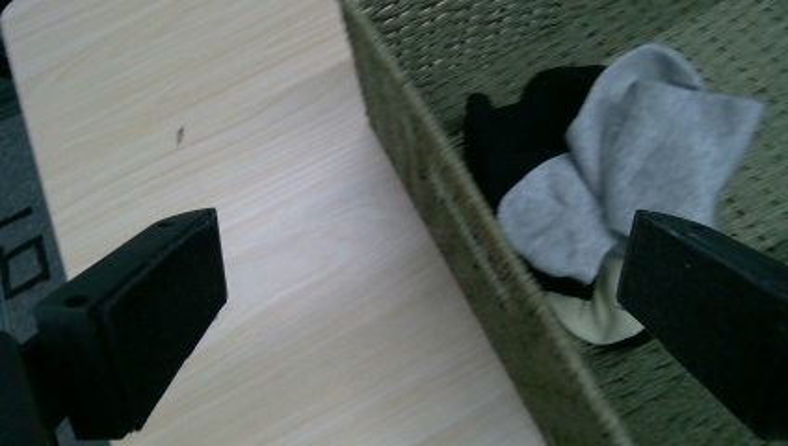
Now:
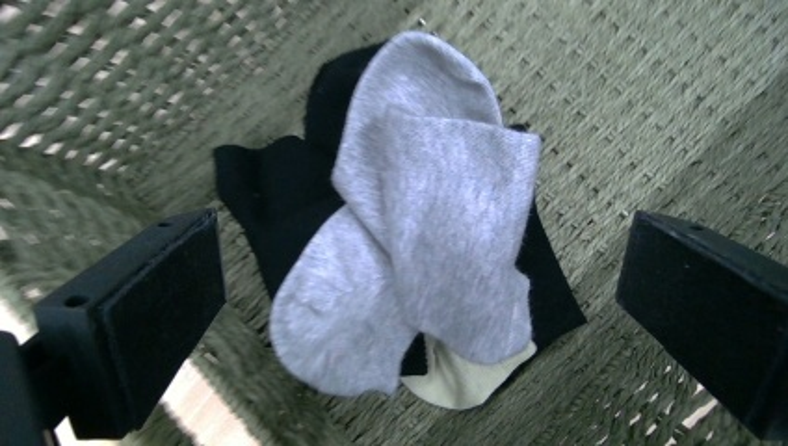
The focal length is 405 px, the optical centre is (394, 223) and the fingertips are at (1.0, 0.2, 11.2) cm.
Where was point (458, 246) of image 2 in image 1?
[679, 174]
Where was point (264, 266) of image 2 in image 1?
[485, 182]
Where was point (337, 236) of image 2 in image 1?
[554, 172]
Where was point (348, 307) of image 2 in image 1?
[560, 217]
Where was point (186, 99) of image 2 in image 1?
[441, 66]
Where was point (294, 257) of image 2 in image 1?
[515, 180]
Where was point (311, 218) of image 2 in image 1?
[533, 157]
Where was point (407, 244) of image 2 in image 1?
[627, 174]
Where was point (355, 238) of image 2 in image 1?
[571, 174]
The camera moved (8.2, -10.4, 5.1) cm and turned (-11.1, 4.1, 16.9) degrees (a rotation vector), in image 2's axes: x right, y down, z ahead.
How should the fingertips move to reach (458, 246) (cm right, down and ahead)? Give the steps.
In image 1: (679, 174)
Lens distortion: small
With the camera's turn undone = (679, 174) rotated by (11.1, -4.1, -16.9) degrees = (616, 17)
Shift in y = 17 - 246 = -229 px
Pixels from centre = 17 - 223 = -206 px
Depth = (focal length * move down - pixels from centre * move ahead) / shift = (405 * (-10.4) - (-206) * 5.1) / (-229) = (-4212 - (-1050.6)) / (-229) = -3161.4 / (-229) = 13.8 cm
Right of the camera = (x - centre x) * depth / focal length = (458 - 394) * 13.8 / 405 = 2.2 cm
Down from the camera = (y - centre y) * depth / focal length = (246 - 223) * 13.8 / 405 = 0.8 cm
Offset = (right, down, depth) - fingertips = (2.2, 0.8, 13.8) - (1.0, 0.2, 11.2) = (1.2, 0.6, 2.6) cm
Between the fingers? no
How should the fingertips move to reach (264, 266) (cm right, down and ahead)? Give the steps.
In image 1: (485, 182)
Lens distortion: small
With the camera's turn undone = (485, 182) rotated by (11.1, -4.1, -16.9) degrees = (431, 81)
Shift in y = 81 - 266 = -185 px
Pixels from centre = 81 - 223 = -142 px
Depth = (focal length * move down - pixels from centre * move ahead) / shift = (405 * (-10.4) - (-142) * 5.1) / (-185) = (-4212 - (-724.2)) / (-185) = -3487.8 / (-185) = 18.9 cm
Right of the camera = (x - centre x) * depth / focal length = (264 - 394) * 18.9 / 405 = -6.1 cm
Down from the camera = (y - centre y) * depth / focal length = (266 - 223) * 18.9 / 405 = 2.0 cm
Offset = (right, down, depth) - fingertips = (-6.1, 2.0, 18.9) - (1.0, 0.2, 11.2) = (-7.1, 1.8, 7.7) cm
Between the fingers? no
